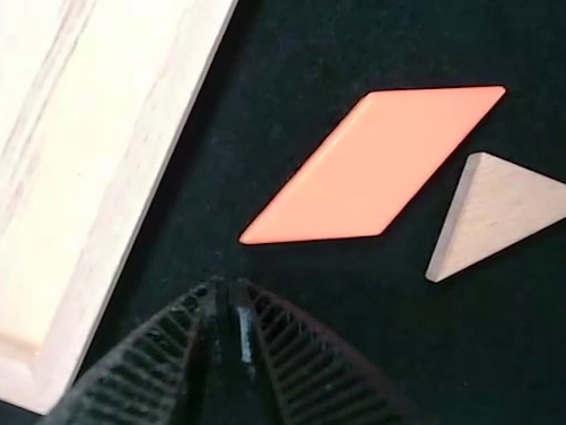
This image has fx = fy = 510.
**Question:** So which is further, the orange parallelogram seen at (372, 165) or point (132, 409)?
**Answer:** the orange parallelogram seen at (372, 165)

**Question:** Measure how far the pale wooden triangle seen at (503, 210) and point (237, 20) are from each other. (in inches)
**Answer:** roughly 3.3 inches

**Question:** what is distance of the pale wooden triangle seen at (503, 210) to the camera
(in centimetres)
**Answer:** roughly 13.6 centimetres

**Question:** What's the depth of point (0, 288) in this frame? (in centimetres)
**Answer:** roughly 12.8 centimetres

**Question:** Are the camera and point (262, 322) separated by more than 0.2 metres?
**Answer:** no

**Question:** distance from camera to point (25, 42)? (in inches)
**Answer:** roughly 5.0 inches

